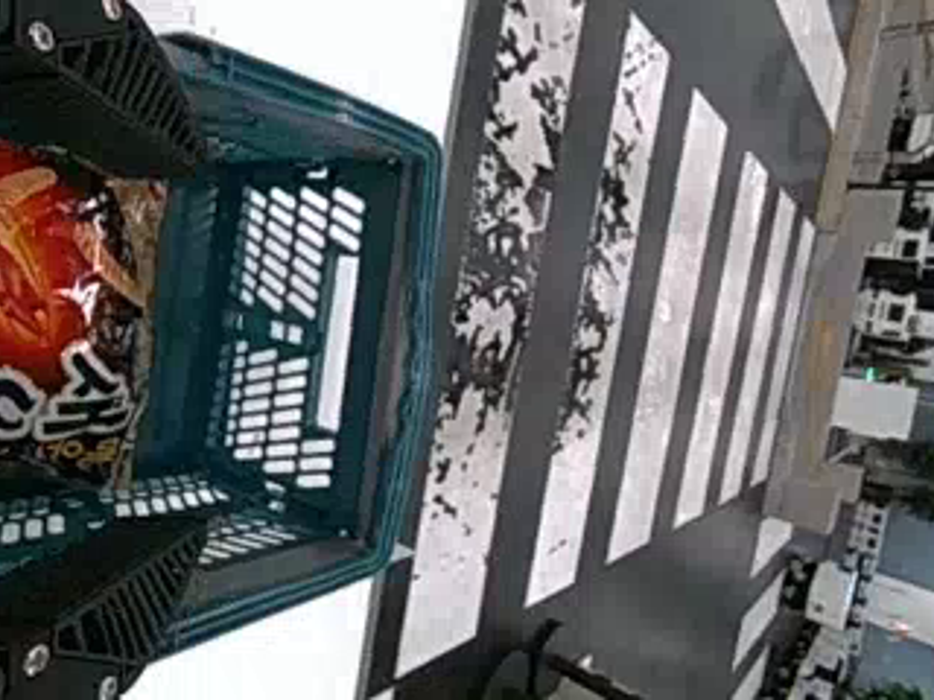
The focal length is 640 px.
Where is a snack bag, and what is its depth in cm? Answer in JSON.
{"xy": [30, 281], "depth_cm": 25.7}
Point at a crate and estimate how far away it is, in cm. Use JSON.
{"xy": [284, 421], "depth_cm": 34.1}
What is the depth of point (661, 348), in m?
3.049
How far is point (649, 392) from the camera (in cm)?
301.8
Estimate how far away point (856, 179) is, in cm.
555.8
